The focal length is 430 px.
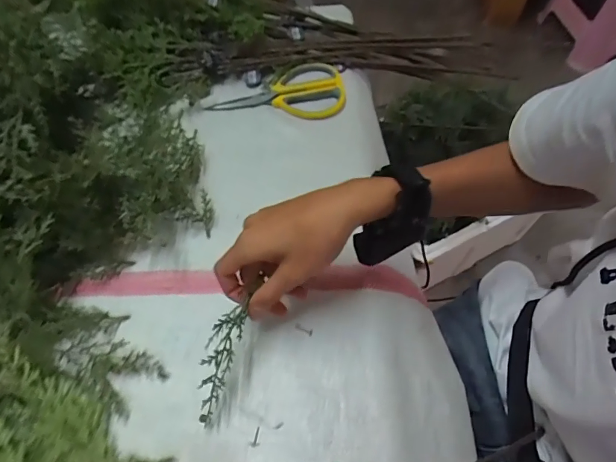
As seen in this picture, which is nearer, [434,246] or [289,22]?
[289,22]

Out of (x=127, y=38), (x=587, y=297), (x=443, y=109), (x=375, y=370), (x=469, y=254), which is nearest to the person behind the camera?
(x=587, y=297)

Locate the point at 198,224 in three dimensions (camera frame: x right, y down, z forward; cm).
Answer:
(-12.9, -0.7, 49.9)

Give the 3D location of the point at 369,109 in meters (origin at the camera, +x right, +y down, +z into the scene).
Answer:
(0.088, -0.172, 0.605)

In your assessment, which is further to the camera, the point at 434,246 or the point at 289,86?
the point at 434,246

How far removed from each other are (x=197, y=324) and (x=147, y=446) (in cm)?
11.5

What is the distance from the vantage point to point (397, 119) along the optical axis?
3.118 ft

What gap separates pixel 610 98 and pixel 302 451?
0.356 meters

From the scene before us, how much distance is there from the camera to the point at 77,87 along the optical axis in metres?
0.582

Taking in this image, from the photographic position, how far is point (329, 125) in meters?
0.581

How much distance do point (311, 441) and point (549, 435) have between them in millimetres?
255

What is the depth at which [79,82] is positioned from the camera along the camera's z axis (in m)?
0.575

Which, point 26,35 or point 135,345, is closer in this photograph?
point 135,345

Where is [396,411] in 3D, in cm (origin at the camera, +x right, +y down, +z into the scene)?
(8.4, 17.2, 40.7)

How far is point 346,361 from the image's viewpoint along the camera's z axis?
1.374ft

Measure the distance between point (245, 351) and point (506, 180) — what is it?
0.295m

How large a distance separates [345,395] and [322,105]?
1.227 ft

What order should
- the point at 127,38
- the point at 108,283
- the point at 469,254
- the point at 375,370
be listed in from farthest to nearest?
the point at 469,254 → the point at 127,38 → the point at 108,283 → the point at 375,370

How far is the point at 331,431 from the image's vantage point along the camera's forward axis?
1.266 feet

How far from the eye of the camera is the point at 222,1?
0.616m

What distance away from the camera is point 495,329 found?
0.505m

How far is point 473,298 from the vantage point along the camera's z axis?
56.4 cm

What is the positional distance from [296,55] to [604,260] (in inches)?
18.81
